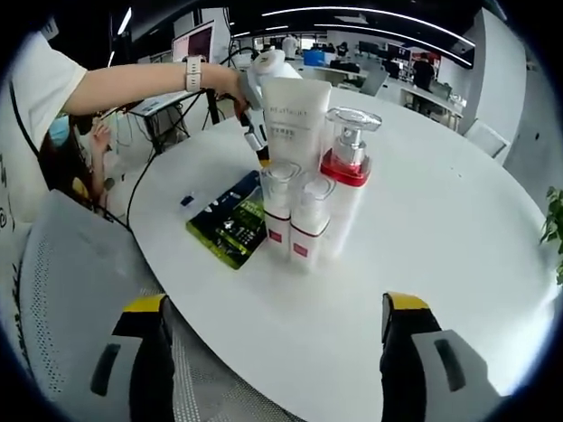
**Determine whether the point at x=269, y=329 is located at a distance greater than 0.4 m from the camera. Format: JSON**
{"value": false}

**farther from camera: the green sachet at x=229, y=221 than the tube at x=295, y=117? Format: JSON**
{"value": true}

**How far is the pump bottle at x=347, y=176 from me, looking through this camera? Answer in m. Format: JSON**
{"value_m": 0.132}

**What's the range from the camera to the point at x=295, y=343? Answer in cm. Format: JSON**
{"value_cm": 15.6}

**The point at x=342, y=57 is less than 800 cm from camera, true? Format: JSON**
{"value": true}

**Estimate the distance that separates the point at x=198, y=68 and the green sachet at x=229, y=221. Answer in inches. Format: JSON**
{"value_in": 9.5}

